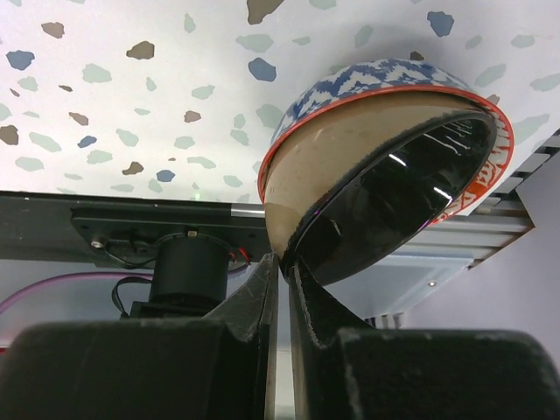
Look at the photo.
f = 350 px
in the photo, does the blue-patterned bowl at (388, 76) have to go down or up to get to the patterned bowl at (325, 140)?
Down

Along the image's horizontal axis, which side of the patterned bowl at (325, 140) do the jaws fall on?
Left

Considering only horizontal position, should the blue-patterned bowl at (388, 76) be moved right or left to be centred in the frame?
Left

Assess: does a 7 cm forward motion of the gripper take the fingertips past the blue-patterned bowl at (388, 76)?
Yes

